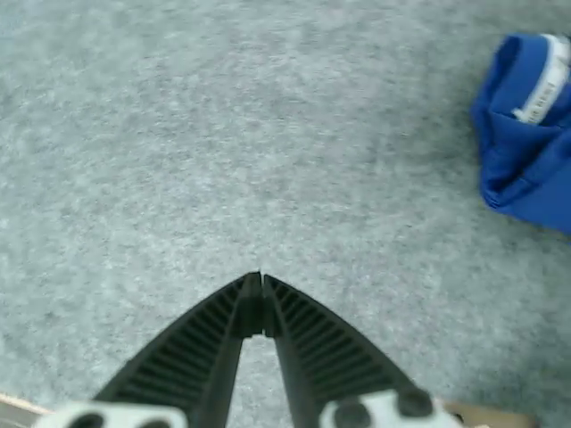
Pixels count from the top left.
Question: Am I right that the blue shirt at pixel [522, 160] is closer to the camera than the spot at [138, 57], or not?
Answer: Yes

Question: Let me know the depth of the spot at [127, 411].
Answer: 7.4 cm or so.

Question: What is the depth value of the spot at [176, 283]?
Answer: About 28.7 cm.

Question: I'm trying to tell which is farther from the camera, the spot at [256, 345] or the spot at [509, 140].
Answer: The spot at [256, 345] is farther.

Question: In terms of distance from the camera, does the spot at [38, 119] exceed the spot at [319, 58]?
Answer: Yes

